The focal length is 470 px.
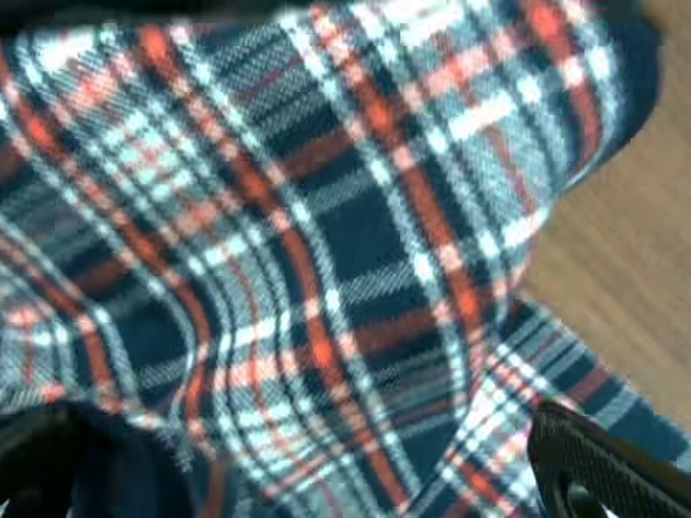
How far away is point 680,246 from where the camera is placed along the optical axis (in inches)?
9.52

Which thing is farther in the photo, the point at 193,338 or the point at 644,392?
the point at 644,392

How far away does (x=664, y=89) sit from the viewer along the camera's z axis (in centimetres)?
25.9

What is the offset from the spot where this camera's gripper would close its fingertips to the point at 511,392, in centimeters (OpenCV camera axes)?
(7.2, 1.7, 8.9)

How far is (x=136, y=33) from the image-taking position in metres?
0.106

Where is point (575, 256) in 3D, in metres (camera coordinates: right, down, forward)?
(0.105, -0.001, 0.222)

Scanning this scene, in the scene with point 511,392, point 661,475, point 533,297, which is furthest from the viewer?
point 533,297

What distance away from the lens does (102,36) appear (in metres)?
0.106

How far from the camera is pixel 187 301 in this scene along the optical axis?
132mm

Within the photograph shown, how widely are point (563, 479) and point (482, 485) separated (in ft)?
0.319

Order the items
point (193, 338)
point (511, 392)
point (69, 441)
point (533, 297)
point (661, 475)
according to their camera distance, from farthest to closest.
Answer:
point (533, 297), point (511, 392), point (193, 338), point (69, 441), point (661, 475)

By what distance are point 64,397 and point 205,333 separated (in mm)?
46

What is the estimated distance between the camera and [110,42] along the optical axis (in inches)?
4.18

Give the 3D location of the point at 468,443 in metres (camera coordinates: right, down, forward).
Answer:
(0.045, 0.068, 0.176)

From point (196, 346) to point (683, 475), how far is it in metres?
0.110

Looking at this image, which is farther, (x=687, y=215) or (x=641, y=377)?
(x=687, y=215)

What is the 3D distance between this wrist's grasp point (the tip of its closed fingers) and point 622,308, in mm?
188

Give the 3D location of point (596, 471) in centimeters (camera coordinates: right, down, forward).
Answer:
(4.0, 3.4, 7.8)

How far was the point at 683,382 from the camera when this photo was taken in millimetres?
226

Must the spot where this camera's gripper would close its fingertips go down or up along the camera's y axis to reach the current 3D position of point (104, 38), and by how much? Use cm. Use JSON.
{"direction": "up", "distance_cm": 8.7}

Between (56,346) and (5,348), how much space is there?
0.015m

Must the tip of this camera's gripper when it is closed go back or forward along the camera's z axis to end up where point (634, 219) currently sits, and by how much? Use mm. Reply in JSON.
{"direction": "forward", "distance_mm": 142}

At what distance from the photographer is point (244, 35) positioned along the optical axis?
0.346ft

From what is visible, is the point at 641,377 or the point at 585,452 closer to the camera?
the point at 585,452

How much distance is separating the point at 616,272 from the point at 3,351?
24.9 cm

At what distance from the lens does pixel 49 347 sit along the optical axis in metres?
0.134

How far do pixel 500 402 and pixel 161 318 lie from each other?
0.128 meters
